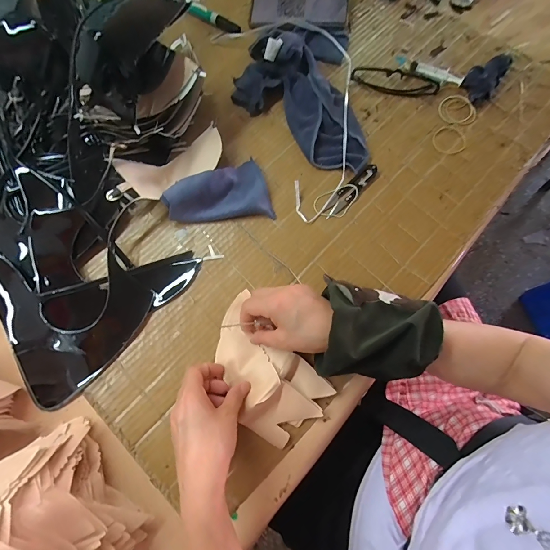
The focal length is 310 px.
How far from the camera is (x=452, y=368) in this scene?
341 mm

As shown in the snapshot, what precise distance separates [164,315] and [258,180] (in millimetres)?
229

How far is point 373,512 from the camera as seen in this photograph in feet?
1.141

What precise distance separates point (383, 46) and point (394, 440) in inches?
23.24

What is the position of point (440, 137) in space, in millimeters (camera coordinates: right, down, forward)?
(251, -209, 474)

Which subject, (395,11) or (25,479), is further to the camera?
(395,11)

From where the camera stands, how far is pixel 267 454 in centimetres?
37.2

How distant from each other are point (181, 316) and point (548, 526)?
0.380m

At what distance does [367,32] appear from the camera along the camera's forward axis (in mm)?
518

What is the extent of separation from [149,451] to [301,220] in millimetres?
350

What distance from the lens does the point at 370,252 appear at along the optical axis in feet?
1.415

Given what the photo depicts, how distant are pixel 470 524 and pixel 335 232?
0.327 metres

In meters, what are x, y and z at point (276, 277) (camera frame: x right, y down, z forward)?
(0.002, 0.003, 0.423)

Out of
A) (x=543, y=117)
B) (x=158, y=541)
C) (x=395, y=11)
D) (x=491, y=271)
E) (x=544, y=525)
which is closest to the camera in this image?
(x=544, y=525)

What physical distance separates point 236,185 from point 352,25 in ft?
1.171

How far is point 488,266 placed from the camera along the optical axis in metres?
1.280

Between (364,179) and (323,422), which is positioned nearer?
(323,422)

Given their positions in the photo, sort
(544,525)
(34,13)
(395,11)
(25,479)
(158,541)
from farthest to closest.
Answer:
(395,11)
(34,13)
(158,541)
(25,479)
(544,525)

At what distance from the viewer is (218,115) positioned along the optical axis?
1.586 ft

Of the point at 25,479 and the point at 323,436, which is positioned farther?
the point at 323,436

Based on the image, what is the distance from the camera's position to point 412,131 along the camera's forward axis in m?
0.472

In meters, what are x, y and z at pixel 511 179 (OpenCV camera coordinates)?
(0.346, -0.140, 0.459)

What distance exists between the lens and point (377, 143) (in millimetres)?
473
